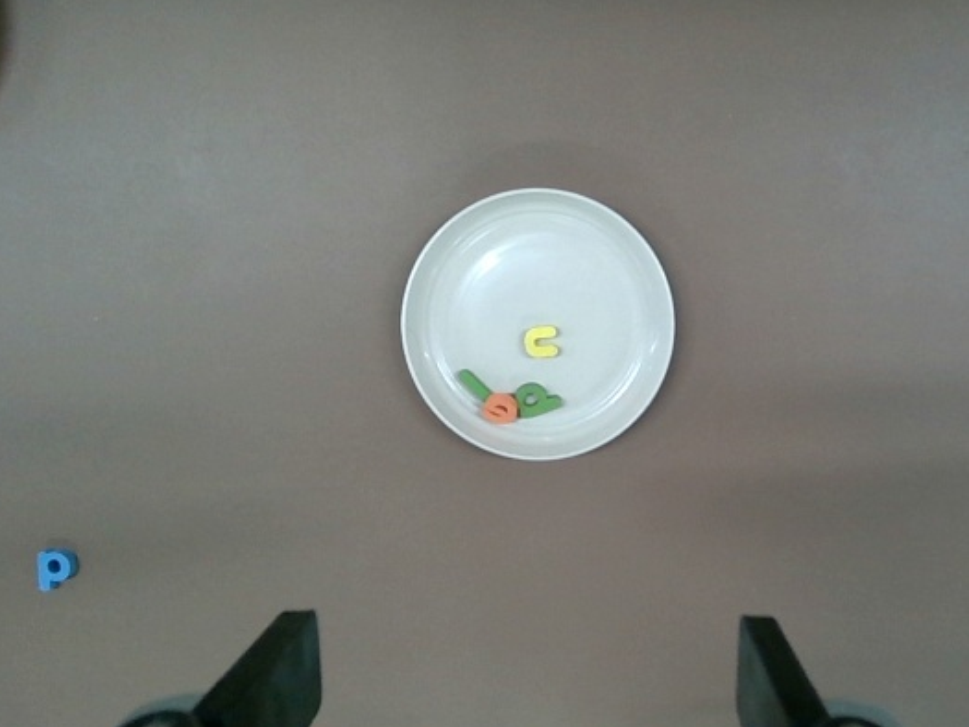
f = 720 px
In the photo, the plate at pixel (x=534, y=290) is found to the left of the gripper.
The vertical component of the plate's offset from the gripper axis, in the wrist image, is 0.08 metres up.
The fingertips would draw level with the plate after a forward move of 0.38 metres.
